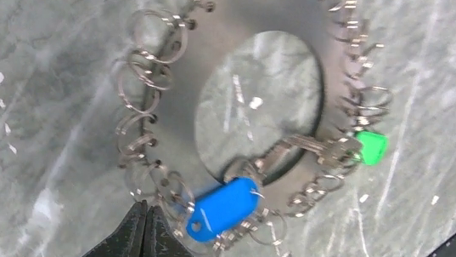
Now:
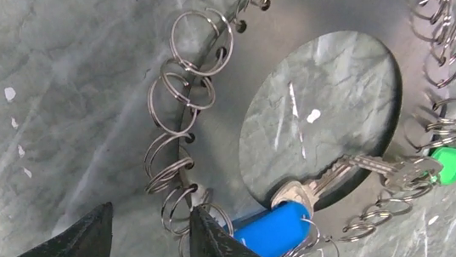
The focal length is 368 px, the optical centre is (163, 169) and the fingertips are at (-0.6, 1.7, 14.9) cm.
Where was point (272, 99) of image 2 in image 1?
[221, 87]
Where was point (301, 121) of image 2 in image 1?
[246, 107]
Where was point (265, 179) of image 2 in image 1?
[218, 157]
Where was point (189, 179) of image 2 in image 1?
[154, 156]
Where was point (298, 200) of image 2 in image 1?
[247, 176]
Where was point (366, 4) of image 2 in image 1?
[290, 10]
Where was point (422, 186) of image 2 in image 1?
[350, 165]
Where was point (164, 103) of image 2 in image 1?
[130, 88]
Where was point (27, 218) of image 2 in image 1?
[12, 191]
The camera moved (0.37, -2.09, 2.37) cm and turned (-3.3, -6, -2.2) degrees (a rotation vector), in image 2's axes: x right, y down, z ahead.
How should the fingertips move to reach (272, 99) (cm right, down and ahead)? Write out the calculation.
In image 1: (221, 87)
Lens distortion: small
With the camera's turn undone = (221, 87) rotated by (3.3, 6, 2.2) degrees = (266, 65)
Parallax in y = 65 - 99 = -34 px
Pixels from centre = 65 - 169 = -104 px
Depth = (focal length * move down - pixels from centre * move ahead) / parallax = (368 * (-2.09) - (-104) * 2.37) / (-34) = (-769.12 - (-246.48)) / (-34) = -522.64 / (-34) = 15.4 cm
Right of the camera = (x - centre x) * depth / focal length = (272 - 163) * 15.4 / 368 = 4.6 cm
Down from the camera = (y - centre y) * depth / focal length = (99 - 169) * 15.4 / 368 = -2.9 cm
Offset = (right, down, depth) - fingertips = (4.6, -2.9, 15.4) - (-0.6, 1.7, 14.9) = (5.2, -4.6, 0.5) cm
Between the fingers? no
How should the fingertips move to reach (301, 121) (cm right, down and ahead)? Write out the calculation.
In image 1: (246, 107)
Lens distortion: small
With the camera's turn undone = (246, 107) rotated by (3.3, 6, 2.2) degrees = (292, 87)
Parallax in y = 87 - 121 = -34 px
Pixels from centre = 87 - 169 = -82 px
Depth = (focal length * move down - pixels from centre * move ahead) / parallax = (368 * (-2.09) - (-82) * 2.37) / (-34) = (-769.12 - (-194.34)) / (-34) = -574.78 / (-34) = 16.9 cm
Right of the camera = (x - centre x) * depth / focal length = (301 - 163) * 16.9 / 368 = 6.3 cm
Down from the camera = (y - centre y) * depth / focal length = (121 - 169) * 16.9 / 368 = -2.2 cm
Offset = (right, down, depth) - fingertips = (6.3, -2.2, 16.9) - (-0.6, 1.7, 14.9) = (6.9, -3.9, 2.0) cm
Between the fingers? no
